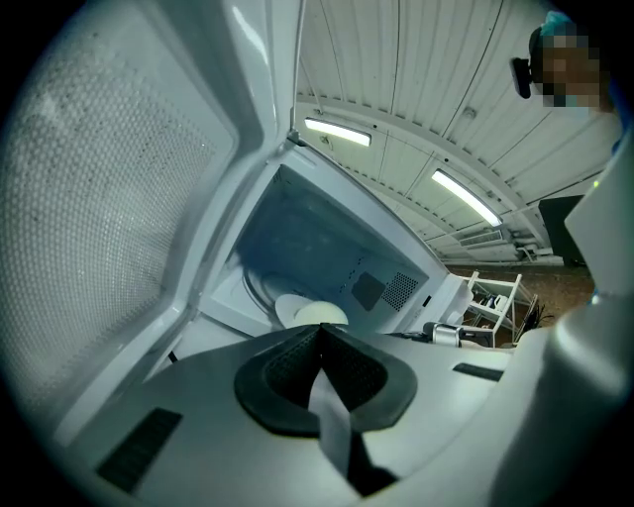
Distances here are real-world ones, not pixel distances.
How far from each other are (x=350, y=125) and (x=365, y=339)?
9.908ft

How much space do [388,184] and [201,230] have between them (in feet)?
12.867

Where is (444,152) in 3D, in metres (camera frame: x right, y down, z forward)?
(1.584, -1.270, 1.361)

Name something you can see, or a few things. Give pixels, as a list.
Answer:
- door [109, 198]
- dish [312, 313]

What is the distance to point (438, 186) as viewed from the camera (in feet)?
7.220

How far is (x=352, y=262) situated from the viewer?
1.535 ft

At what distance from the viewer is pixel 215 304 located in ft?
0.532

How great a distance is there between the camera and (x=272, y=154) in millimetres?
128

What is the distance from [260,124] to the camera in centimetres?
7.3

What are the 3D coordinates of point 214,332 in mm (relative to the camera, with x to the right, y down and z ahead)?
(-142, 108, 164)

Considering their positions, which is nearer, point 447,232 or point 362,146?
point 362,146

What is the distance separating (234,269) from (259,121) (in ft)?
0.753

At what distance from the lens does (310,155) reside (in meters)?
0.148

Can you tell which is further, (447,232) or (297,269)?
(447,232)

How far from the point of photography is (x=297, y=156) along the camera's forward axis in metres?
0.145

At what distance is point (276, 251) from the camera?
411mm

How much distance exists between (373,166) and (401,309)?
347.8 centimetres

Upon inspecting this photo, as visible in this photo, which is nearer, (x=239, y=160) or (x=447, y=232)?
(x=239, y=160)
